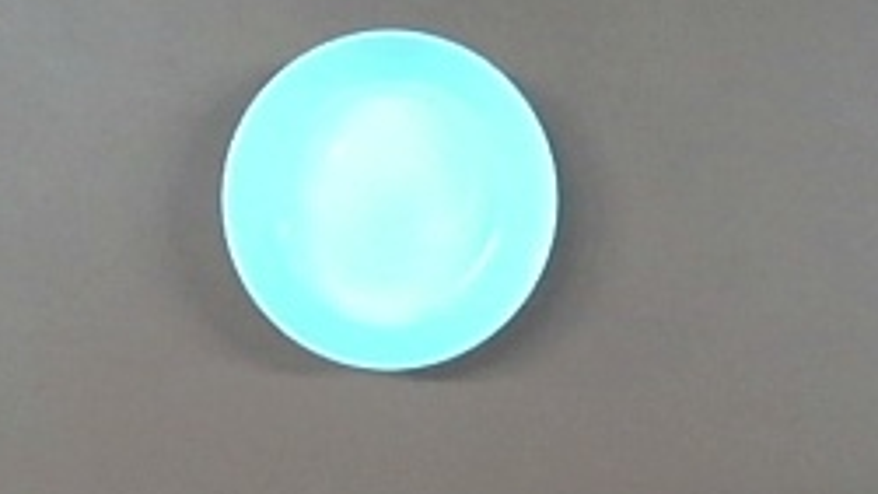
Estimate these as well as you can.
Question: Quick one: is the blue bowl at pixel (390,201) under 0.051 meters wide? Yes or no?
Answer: No.

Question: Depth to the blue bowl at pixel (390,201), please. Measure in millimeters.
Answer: 523 millimeters.

